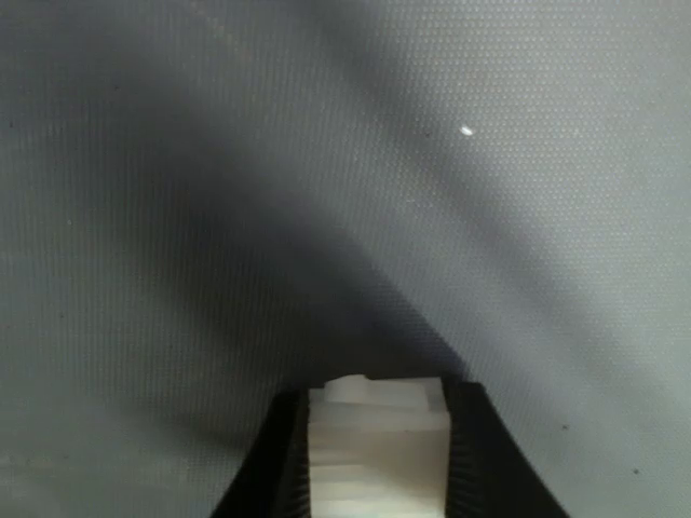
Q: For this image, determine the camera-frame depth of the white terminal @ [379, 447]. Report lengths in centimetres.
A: 10.8 cm, roughly.
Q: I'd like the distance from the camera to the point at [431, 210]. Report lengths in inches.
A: I'd estimate 4.0 in.
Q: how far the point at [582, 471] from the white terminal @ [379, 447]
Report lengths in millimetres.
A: My estimate is 45 mm.
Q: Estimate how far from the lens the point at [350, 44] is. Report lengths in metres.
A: About 0.090 m.
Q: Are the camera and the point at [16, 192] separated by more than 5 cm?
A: yep
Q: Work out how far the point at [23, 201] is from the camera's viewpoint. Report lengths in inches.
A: Close to 3.8 in.
